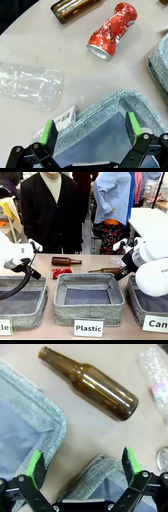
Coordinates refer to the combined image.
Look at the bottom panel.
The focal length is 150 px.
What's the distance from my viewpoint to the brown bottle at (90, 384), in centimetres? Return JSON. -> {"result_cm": 23.0}
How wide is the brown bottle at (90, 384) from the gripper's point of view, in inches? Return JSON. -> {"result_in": 1.9}
